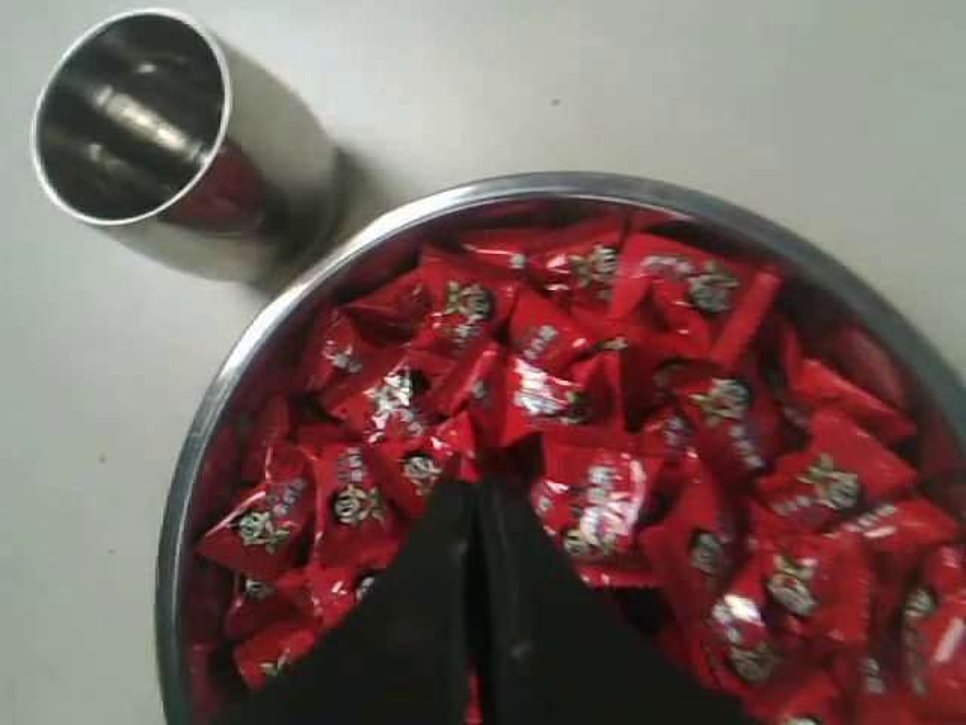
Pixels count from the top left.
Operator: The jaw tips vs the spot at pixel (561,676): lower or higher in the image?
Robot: higher
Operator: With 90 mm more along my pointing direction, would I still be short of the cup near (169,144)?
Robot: yes
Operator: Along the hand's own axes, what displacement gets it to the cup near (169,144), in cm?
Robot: left 10.0, up 4.3 and forward 15.2
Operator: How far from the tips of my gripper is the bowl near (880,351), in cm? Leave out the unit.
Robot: 12.5
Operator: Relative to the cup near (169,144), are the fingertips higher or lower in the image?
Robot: lower
